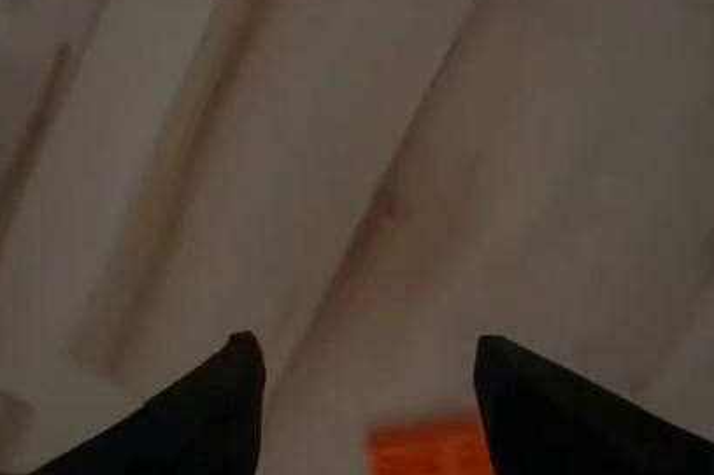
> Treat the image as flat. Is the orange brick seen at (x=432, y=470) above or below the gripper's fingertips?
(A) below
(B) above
A
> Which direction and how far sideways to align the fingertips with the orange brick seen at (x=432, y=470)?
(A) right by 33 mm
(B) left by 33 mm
A
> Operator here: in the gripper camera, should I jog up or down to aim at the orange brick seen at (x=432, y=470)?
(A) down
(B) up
A
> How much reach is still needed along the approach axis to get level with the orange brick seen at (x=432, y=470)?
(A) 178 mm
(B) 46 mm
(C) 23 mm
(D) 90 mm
D
